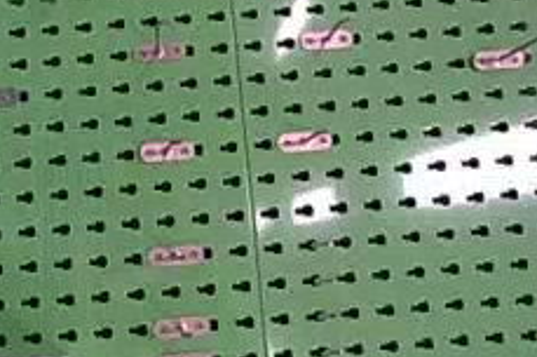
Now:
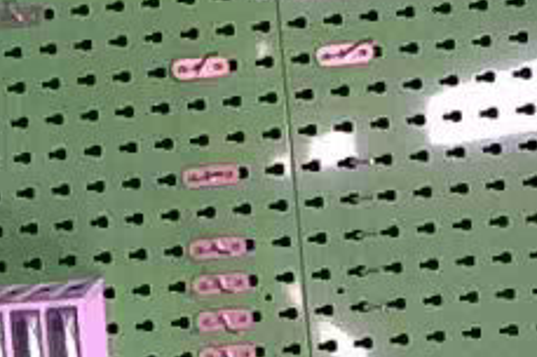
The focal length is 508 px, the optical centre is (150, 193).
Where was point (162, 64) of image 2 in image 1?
[131, 147]
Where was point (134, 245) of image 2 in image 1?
[100, 323]
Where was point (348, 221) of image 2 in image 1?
[310, 303]
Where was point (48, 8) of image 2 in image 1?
[22, 91]
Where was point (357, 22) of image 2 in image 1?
[316, 111]
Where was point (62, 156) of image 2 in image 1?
[31, 233]
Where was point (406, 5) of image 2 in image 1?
[361, 98]
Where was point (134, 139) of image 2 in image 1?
[102, 219]
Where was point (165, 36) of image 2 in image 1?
[134, 120]
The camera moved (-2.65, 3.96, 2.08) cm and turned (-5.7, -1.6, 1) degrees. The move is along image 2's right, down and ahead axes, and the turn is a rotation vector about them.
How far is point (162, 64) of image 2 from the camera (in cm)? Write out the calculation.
Match in image 1: (131, 147)
Lens distortion: small
Without the rotation = (131, 147) rotated by (5.7, 1.6, -1) degrees = (144, 96)
Parallax in y = 96 − 64 = 32 px
Pixels from centre = 96 − 193 = -97 px
Depth = (focal length × move down − pixels from centre × move ahead) ÷ parallax = (508 × 3.96 − (-97) × 2.08) ÷ 32 = (2011.68 − (-201.76)) ÷ 32 = 2213.44 ÷ 32 = 69.2 cm
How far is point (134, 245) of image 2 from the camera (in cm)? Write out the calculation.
Match in image 1: (100, 323)
Lens distortion: small
Without the rotation = (100, 323) rotated by (5.7, 1.6, -1) degrees = (117, 271)
Parallax in y = 271 − 245 = 26 px
Pixels from centre = 271 − 193 = 78 px
Depth = (focal length × move down − pixels from centre × move ahead) ÷ parallax = (508 × 3.96 − 78 × 2.08) ÷ 26 = (2011.68 − 162.24) ÷ 26 = 1849.44 ÷ 26 = 71.1 cm
